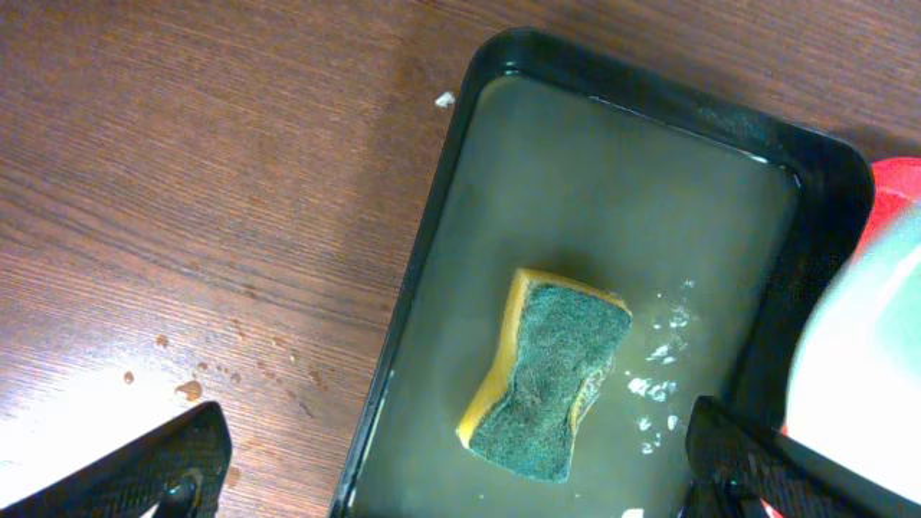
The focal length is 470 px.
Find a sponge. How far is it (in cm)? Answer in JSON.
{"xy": [567, 318], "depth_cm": 21.7}
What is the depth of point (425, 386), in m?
0.24
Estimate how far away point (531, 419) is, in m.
0.22
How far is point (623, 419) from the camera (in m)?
0.25
